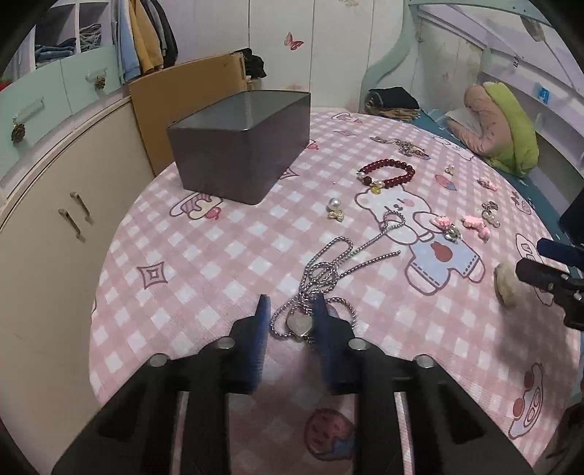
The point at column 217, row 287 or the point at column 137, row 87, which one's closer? The point at column 217, row 287.
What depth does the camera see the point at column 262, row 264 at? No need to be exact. Approximately 15 cm.
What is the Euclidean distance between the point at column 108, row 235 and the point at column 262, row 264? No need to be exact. Approximately 71 cm.
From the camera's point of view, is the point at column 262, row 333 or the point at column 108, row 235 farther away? The point at column 108, row 235.
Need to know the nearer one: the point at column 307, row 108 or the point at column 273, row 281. The point at column 273, row 281.
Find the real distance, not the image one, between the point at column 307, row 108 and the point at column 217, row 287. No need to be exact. Approximately 21 cm.
